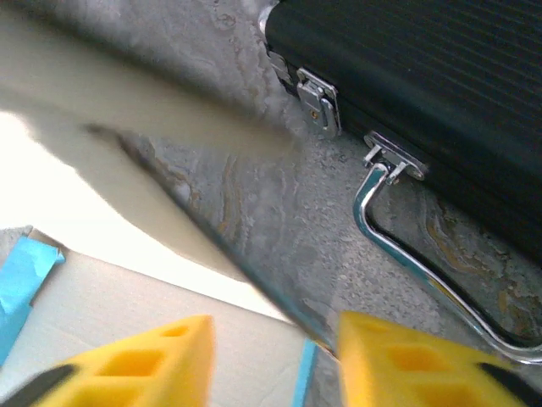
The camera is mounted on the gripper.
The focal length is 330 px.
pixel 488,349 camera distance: 0.144 m
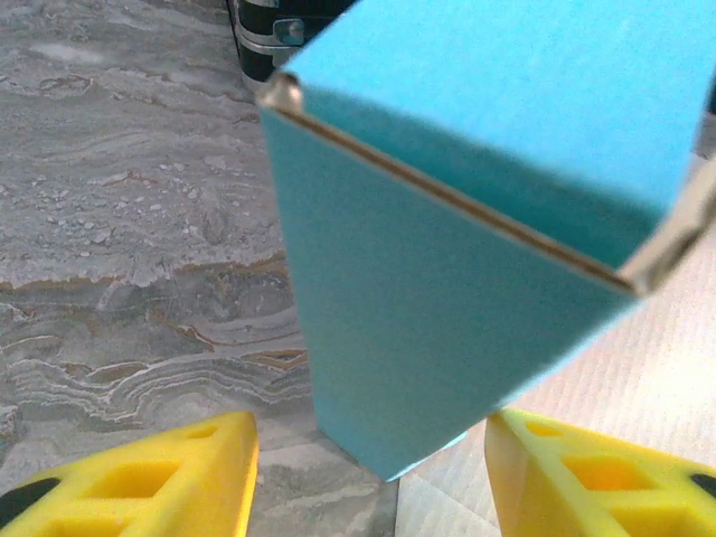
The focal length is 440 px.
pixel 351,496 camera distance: 0.133 m
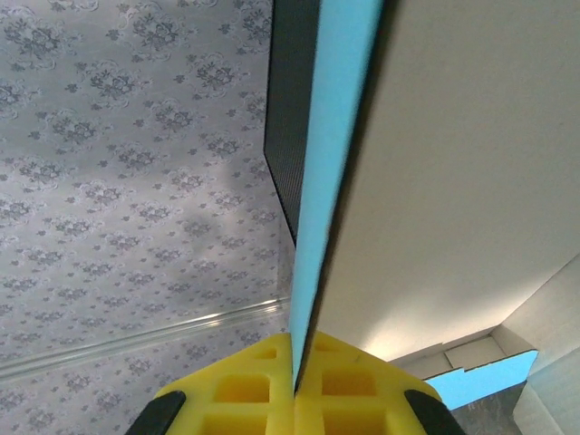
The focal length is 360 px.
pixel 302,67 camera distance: 0.236 m
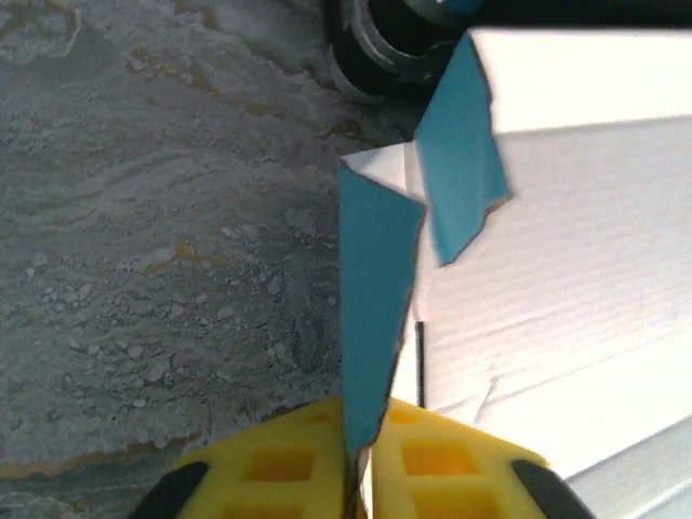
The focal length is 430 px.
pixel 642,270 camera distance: 0.168 m
